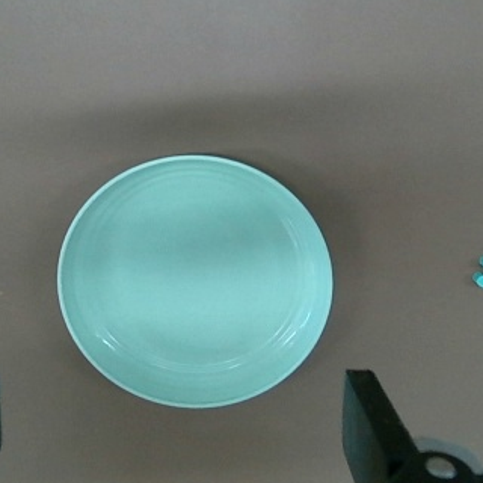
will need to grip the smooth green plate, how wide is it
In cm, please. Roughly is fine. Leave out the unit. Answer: 20
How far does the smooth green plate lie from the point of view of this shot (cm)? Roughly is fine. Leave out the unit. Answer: 44
